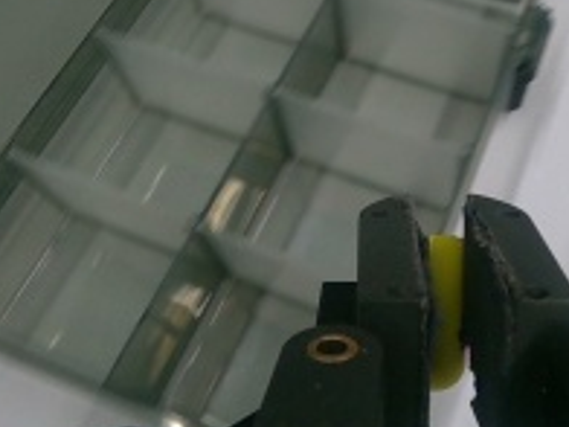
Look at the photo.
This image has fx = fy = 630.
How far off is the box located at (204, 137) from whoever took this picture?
Relative to the camera, the box located at (204, 137) sits at a depth of 241 millimeters.
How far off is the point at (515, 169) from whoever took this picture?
Relative to the camera, the point at (515, 169) sits at a depth of 220 millimeters.
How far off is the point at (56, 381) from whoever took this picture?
Relative to the camera, the point at (56, 381) sits at a depth of 213 millimeters.
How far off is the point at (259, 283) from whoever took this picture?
Relative to the camera, the point at (259, 283) sits at a depth of 206 millimeters.
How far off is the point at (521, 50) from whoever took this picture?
Relative to the camera, the point at (521, 50) sits at a depth of 200 millimeters.
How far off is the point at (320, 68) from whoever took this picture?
Relative to the camera, the point at (320, 68) sits at a depth of 231 millimeters.
